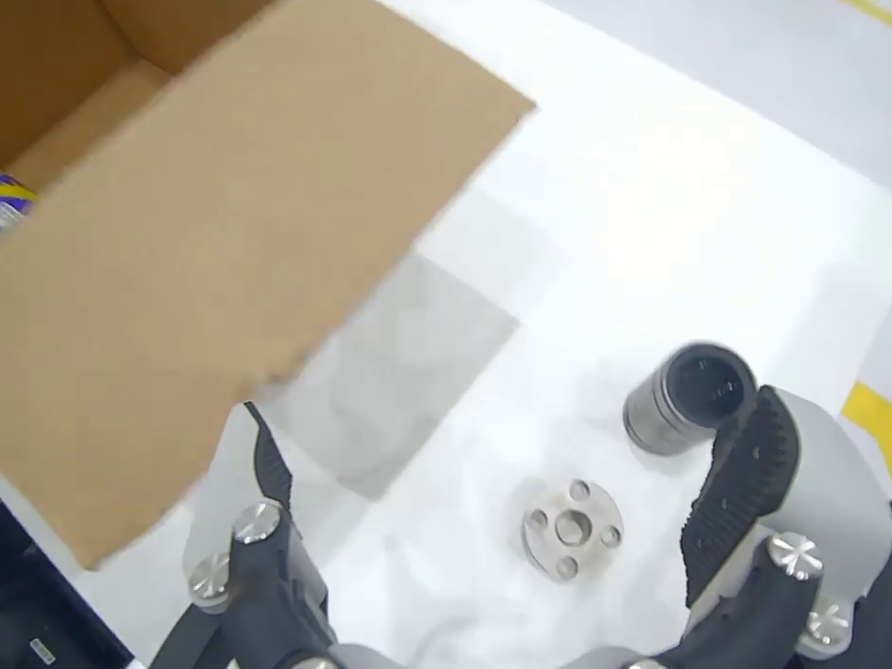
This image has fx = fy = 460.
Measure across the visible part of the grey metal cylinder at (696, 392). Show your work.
True size: about 8.2 cm
Opposite edges: (631, 441), (741, 360)
Size in pixels = sqrt((741 - 631)^2 + (441 - 360)^2) = 137 px
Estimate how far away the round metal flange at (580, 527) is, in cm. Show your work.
True size: about 6.1 cm
Opposite edges: (525, 546), (619, 514)
Size in pixels = sqrt((619 - 525)^2 + (546 - 514)^2) = 99 px
Distance from the camera = focal length * true size / size in pixels = 460 * 6.1 / 99 = 28.3 cm
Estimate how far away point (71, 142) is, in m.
0.349
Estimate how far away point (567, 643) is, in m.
0.257
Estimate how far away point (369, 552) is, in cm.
27.1
